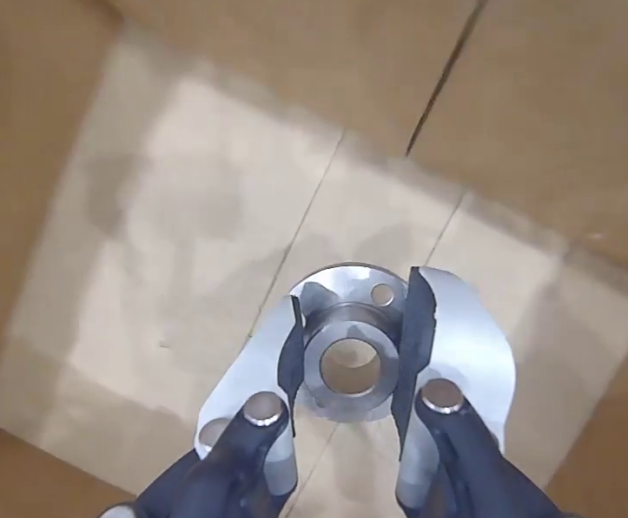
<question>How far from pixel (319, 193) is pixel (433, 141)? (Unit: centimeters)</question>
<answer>Around 6.7 cm, point to point.</answer>
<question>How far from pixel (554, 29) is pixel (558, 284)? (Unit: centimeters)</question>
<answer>Around 15.6 cm, point to point.</answer>
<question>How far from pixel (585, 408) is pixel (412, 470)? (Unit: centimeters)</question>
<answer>Around 16.5 cm, point to point.</answer>
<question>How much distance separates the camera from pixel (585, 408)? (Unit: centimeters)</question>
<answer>I'd say 19.2 cm.</answer>
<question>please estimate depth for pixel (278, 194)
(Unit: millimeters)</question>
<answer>That's 205 mm.</answer>
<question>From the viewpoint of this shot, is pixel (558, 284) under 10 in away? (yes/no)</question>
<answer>Yes</answer>
